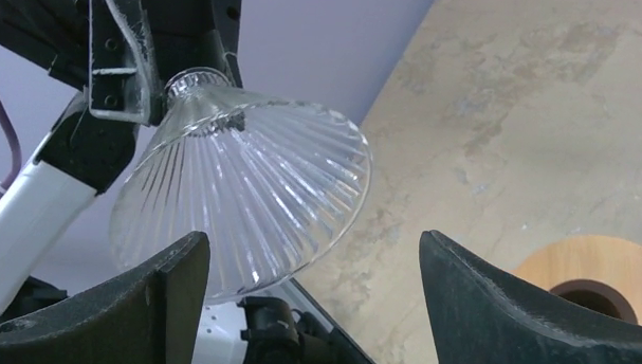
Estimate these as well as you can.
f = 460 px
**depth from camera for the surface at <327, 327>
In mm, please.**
656 millimetres.

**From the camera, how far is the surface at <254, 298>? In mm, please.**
558 millimetres.

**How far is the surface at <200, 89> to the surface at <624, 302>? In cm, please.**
25.7 centimetres.

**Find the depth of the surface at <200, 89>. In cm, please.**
20.0 centimetres.

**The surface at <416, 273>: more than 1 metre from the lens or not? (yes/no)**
No.

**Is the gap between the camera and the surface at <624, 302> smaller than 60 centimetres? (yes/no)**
Yes.

